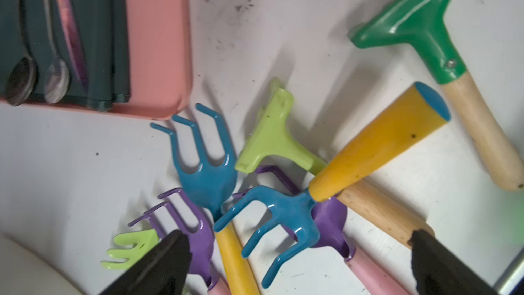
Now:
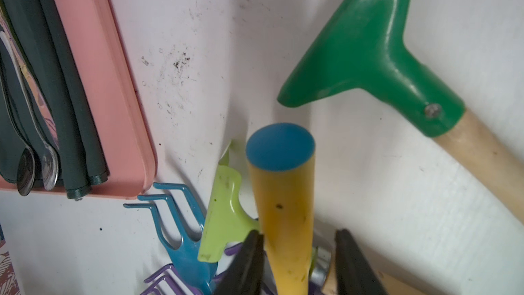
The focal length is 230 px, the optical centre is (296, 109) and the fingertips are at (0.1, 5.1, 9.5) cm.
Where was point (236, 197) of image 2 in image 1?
[285, 117]
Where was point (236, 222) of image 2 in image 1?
[281, 138]
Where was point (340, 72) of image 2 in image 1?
[402, 30]
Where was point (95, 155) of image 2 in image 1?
[123, 74]
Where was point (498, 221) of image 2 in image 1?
[463, 158]
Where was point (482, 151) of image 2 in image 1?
[471, 96]
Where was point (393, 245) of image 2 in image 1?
[388, 175]
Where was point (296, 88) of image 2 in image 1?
[371, 34]
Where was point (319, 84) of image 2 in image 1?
[388, 35]
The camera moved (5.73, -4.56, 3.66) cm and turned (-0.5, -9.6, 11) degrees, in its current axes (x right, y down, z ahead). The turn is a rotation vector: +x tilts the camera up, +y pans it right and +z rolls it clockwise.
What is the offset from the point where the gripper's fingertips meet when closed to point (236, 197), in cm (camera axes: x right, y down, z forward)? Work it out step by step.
In image 1: (285, 117)
Lens distortion: small
Without the rotation = (285, 117) rotated by (0.5, 9.6, -11) degrees = (325, 113)
Parallax in x = 325 - 236 = 89 px
Pixels from centre = 325 - 296 = 29 px
Depth = (focal length × move right - pixels from centre × move ahead) / parallax = (230 × 5.73 - 29 × 3.66) / 89 = (1317.9 - 106.14) / 89 = 1211.76 / 89 = 13.6 cm
Right of the camera ≈ -3.6 cm
Down from the camera ≈ 4.8 cm
From the fingertips = (right, down, depth) - fingertips = (-3.6, 4.8, 13.6) - (0.1, 5.1, 9.5) = (-3.7, -0.3, 4.1) cm
Is that point where the fingertips would close? no
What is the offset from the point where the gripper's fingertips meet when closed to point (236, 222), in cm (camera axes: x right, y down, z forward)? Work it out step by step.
In image 1: (281, 138)
Lens distortion: small
Without the rotation = (281, 138) rotated by (0.5, 9.6, -11) degrees = (325, 135)
Parallax in x = 325 - 236 = 89 px
Pixels from centre = 325 - 296 = 29 px
Depth = (focal length × move right - pixels from centre × move ahead) / parallax = (230 × 5.73 - 29 × 3.66) / 89 = (1317.9 - 106.14) / 89 = 1211.76 / 89 = 13.6 cm
Right of the camera ≈ -3.5 cm
Down from the camera ≈ 6.2 cm
From the fingertips = (right, down, depth) - fingertips = (-3.5, 6.2, 13.6) - (0.1, 5.1, 9.5) = (-3.6, 1.1, 4.1) cm
Is that point where the fingertips would close? no
